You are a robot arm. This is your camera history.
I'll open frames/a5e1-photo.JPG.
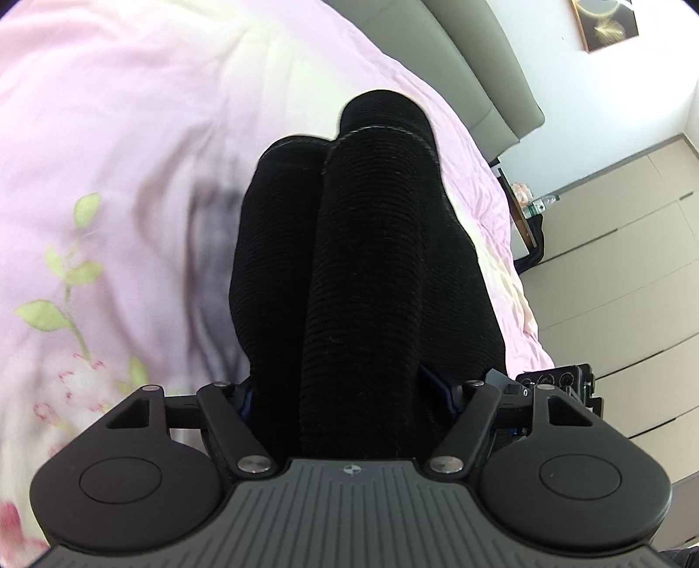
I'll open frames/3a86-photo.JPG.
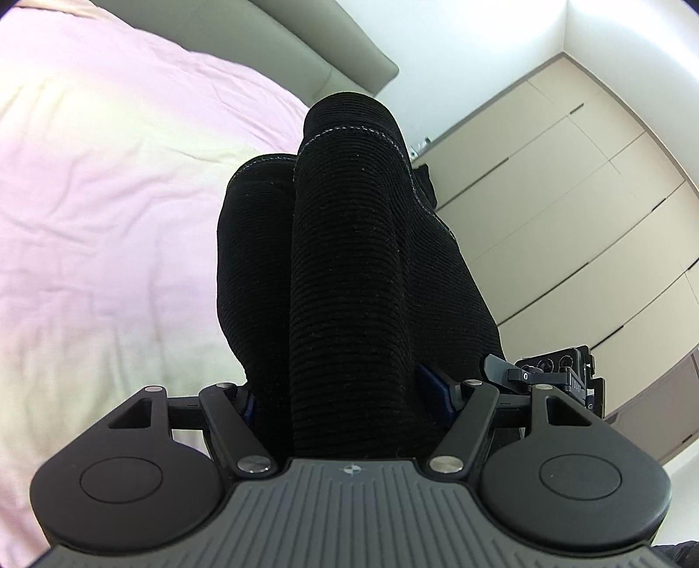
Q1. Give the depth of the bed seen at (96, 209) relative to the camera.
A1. 301 mm, roughly.

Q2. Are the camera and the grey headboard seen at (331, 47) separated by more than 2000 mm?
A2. No.

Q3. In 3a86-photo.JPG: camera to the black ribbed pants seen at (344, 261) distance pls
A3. It's about 102 mm away.

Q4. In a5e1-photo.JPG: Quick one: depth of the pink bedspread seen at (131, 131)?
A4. The pink bedspread seen at (131, 131) sits about 155 mm away.

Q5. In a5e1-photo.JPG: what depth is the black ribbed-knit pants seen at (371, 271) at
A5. Close to 99 mm.

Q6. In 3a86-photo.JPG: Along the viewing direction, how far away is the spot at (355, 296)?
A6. The camera is 99 mm from the spot at (355, 296).

